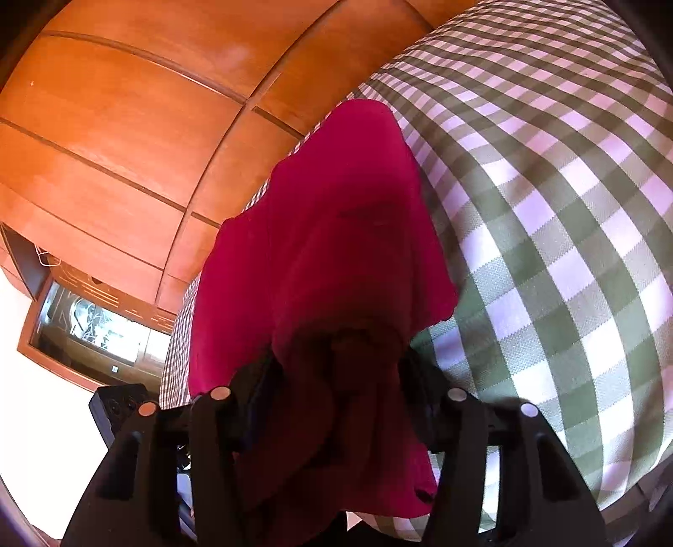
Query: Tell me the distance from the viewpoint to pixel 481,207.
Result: 102 mm
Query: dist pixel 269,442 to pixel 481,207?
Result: 126 mm
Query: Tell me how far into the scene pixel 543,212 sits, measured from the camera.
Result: 76 mm
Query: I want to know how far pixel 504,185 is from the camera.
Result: 94 mm
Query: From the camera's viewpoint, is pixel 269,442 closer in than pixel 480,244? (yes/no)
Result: Yes
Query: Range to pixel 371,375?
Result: 78 mm
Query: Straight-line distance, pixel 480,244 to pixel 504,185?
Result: 32 mm
